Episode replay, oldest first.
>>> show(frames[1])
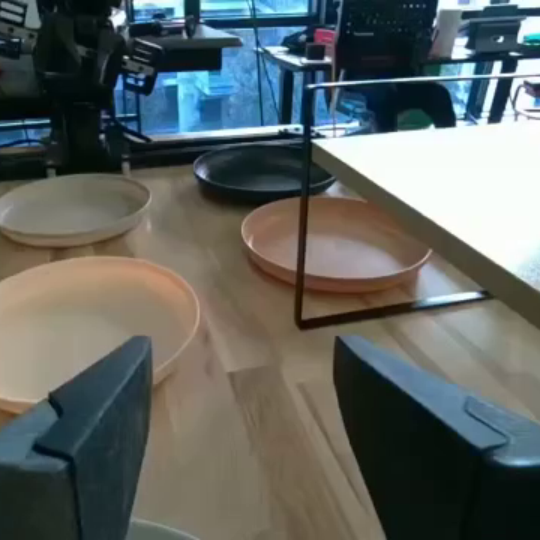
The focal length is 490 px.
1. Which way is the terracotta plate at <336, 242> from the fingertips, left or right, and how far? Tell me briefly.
Close to 0.130 m right.
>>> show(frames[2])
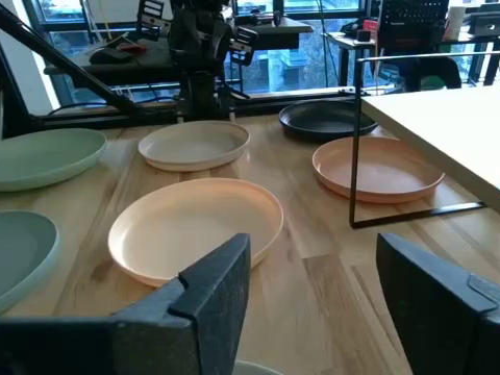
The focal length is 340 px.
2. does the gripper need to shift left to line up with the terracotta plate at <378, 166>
No
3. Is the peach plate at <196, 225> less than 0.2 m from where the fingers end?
No
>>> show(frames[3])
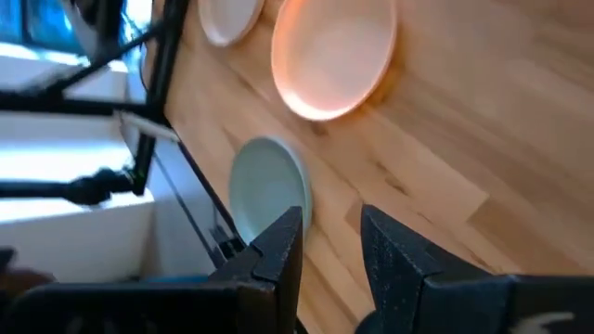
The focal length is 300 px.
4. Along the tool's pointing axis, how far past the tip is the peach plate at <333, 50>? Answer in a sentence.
I'd say 0.303 m.
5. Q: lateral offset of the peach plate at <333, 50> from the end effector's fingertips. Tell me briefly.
0.026 m right, roughly.
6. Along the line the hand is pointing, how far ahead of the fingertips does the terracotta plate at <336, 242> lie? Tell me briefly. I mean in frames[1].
The terracotta plate at <336, 242>: 0.399 m.
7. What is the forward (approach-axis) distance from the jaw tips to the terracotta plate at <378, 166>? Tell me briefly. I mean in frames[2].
0.404 m along the approach axis.
